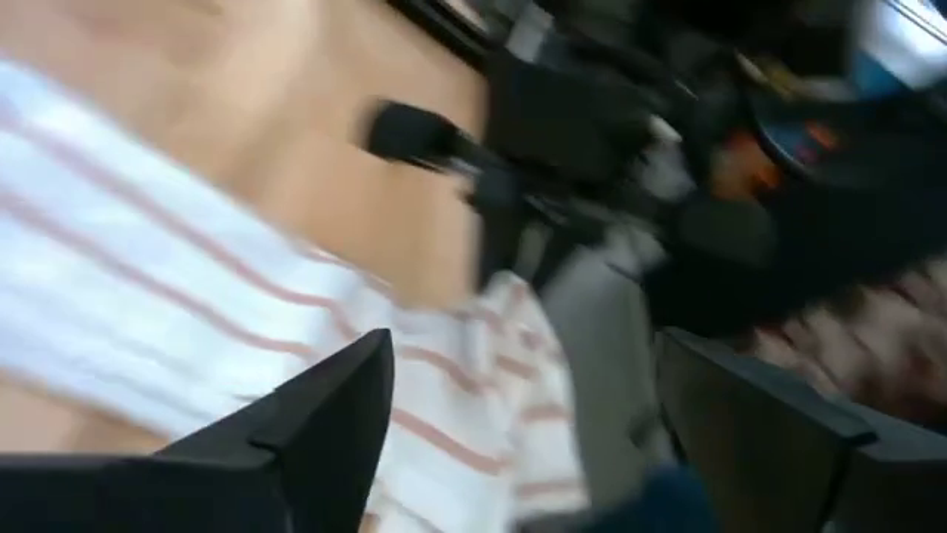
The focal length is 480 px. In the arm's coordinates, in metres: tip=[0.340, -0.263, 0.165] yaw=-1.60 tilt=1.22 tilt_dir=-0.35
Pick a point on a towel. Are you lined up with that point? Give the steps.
Towel: at (179, 282)
Spot straight below the gripper: (244, 521)
Offset right in the picture ≈ -0.066 m
Offset up in the picture ≈ 0.098 m
Picture right, in the arm's axes = (cos(yaw), sin(yaw)) = (cos(-1.60), sin(-1.60)) = (-0.029, -1.000)
Picture up, in the arm's axes = (-sin(yaw), cos(yaw)) = (1.000, -0.029)
Move = offset right · picture right + offset up · picture up = -0.066 · (-0.029, -1.000) + 0.098 · (1.000, -0.029) = (0.100, 0.063) m
Target = tip + move = (0.340, -0.263) + (0.100, 0.063) = (0.440, -0.200) m
Length of the move = √(0.100² + 0.063²) = 0.118 m
Lined up (within 0.02 m)? 0.118 ≥ 0.02, so no
